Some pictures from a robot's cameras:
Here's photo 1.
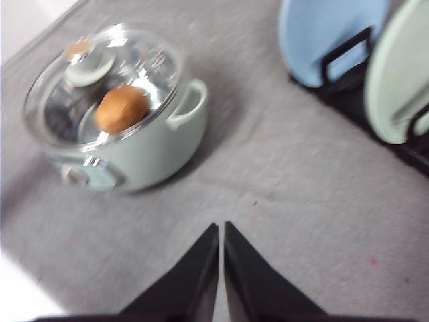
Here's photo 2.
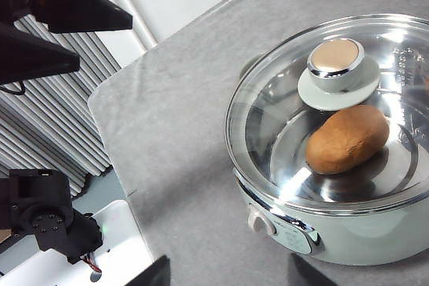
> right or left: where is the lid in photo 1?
left
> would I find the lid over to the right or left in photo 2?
right
